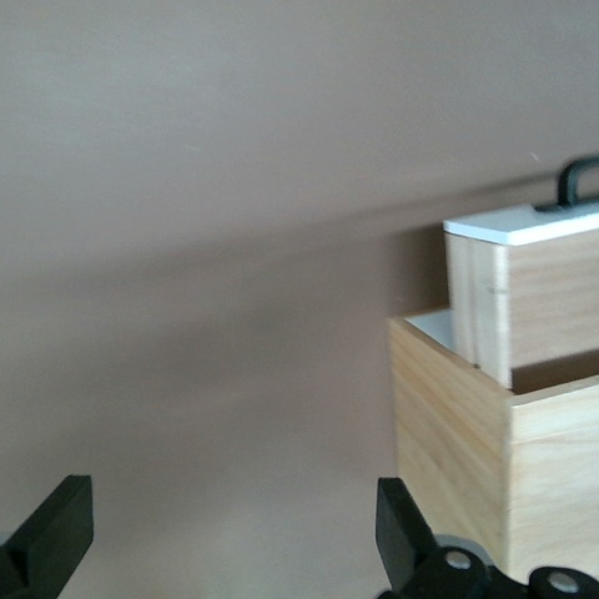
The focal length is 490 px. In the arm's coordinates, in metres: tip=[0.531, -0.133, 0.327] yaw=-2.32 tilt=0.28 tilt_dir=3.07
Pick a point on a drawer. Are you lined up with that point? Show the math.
Drawer: pixel (575, 287)
Going straight down, the gripper lands at: (195, 269)
Gap right in the picture ~ 0.297 m
Gap up in the picture ~ 0.001 m
Picture right, in the arm's axes = (cos(yaw), sin(yaw)) = (cos(-2.32), sin(-2.32)) = (-0.681, -0.732)
Picture up, in the arm's axes = (-sin(yaw), cos(yaw)) = (0.732, -0.681)
Move = gap right * picture right + gap up * picture up = 0.297 * (-0.681, -0.732) + 0.001 * (0.732, -0.681) = (-0.202, -0.218) m
Target = tip + move = (0.531, -0.133) + (-0.202, -0.218) = (0.329, -0.351) m
Distance to move = sqrt((-0.202)**2 + (-0.218)**2) = 0.297 m
Lined up (within 0.02 m)? 0.297 >= 0.02, so no
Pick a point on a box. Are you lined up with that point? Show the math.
Box: pixel (563, 488)
Going straight down, the gripper lands at: (195, 269)
Gap right in the picture ~ 0.263 m
Gap up in the picture ~ -0.142 m
Picture right, in the arm's axes = (cos(yaw), sin(yaw)) = (cos(-2.32), sin(-2.32)) = (-0.681, -0.732)
Picture up, in the arm's axes = (-sin(yaw), cos(yaw)) = (0.732, -0.681)
Move = gap right * picture right + gap up * picture up = 0.263 * (-0.681, -0.732) + (-0.142) * (0.732, -0.681) = (-0.283, -0.096) m
Target = tip + move = (0.531, -0.133) + (-0.283, -0.096) = (0.248, -0.229) m
Distance to move = sqrt((-0.283)**2 + (-0.096)**2) = 0.299 m
Lined up (within 0.02 m)? 0.299 >= 0.02, so no
